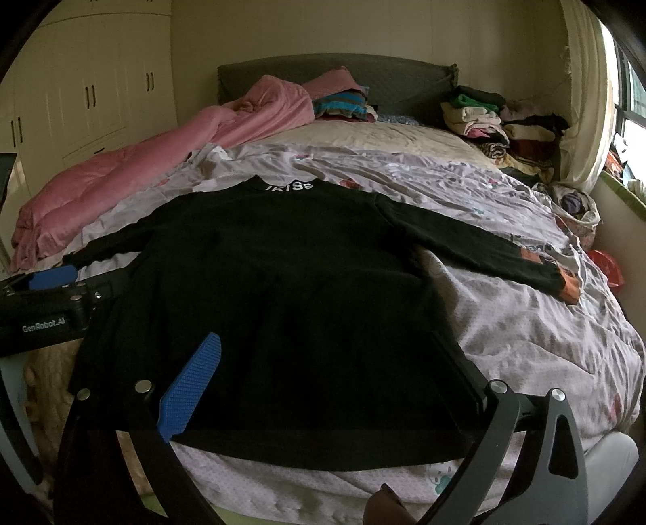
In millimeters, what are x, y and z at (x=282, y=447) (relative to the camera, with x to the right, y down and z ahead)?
(-29, 137, 147)

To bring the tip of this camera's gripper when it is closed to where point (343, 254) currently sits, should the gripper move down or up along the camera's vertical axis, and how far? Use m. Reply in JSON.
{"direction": "up", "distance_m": 0.049}

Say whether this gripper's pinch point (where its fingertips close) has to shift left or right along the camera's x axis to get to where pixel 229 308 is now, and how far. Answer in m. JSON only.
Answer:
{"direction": "left", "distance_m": 0.094}

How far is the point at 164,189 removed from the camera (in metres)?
0.550

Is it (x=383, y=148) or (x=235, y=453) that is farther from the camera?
(x=383, y=148)

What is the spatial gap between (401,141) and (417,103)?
1.024m

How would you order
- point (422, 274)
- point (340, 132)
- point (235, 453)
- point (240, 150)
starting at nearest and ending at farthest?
1. point (235, 453)
2. point (422, 274)
3. point (240, 150)
4. point (340, 132)

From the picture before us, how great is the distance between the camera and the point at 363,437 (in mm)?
148

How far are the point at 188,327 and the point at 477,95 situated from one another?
198.6cm

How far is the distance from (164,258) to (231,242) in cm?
10.0

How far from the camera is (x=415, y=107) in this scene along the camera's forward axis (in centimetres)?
160.5

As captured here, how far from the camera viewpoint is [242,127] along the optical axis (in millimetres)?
942

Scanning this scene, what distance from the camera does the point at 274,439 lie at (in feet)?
0.491

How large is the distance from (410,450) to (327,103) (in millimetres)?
1797

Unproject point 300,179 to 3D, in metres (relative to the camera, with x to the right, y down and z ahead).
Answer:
(-0.044, -0.187, 0.518)

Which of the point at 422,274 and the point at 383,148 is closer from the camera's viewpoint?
the point at 422,274

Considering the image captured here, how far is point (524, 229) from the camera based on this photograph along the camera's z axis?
0.383 meters

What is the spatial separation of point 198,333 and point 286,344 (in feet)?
0.288

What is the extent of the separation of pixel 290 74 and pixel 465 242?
6.915 feet

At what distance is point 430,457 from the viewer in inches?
5.17

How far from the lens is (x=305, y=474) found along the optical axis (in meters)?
0.139

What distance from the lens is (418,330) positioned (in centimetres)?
20.8

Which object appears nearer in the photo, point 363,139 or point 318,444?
point 318,444

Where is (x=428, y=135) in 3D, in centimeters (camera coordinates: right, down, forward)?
(63.6, -76.8, 122.2)

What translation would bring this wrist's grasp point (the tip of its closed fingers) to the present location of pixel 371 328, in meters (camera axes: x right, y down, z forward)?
(0.044, 0.021, 0.084)

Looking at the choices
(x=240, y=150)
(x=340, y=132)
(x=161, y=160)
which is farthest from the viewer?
(x=340, y=132)

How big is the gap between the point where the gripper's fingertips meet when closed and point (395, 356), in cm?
9.6
